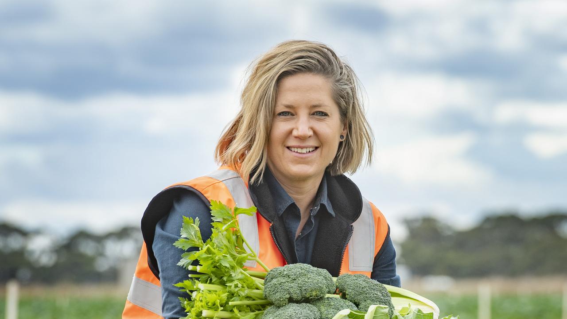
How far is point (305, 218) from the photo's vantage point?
3.94 meters

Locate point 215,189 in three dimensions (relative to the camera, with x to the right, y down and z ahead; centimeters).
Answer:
(-38, 17, 337)

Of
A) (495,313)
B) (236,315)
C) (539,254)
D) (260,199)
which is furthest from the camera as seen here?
(539,254)

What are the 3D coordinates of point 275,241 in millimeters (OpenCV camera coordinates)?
(-45, 478, 3551)

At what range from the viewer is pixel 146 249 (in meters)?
3.61

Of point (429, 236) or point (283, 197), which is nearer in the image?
point (283, 197)

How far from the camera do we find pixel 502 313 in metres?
26.5

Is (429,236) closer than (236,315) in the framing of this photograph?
No

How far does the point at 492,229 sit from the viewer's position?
54.0m

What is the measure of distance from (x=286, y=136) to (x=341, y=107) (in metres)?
0.46

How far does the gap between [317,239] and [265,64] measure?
3.75 feet

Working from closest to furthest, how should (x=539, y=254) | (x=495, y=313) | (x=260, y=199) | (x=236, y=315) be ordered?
(x=236, y=315), (x=260, y=199), (x=495, y=313), (x=539, y=254)

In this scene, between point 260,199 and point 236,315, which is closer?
point 236,315

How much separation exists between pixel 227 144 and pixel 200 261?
119 cm

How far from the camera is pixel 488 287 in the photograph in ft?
113

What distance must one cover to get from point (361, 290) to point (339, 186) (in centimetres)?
118

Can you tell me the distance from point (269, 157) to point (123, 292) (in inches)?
1467

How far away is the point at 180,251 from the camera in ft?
10.5

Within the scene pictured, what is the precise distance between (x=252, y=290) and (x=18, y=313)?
27527 mm

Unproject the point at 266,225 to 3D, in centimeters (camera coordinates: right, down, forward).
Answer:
(-10, 39, 358)

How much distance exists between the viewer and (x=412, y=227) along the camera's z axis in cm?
5588

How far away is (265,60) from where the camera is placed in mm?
3762

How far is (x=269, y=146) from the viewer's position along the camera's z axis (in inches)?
146
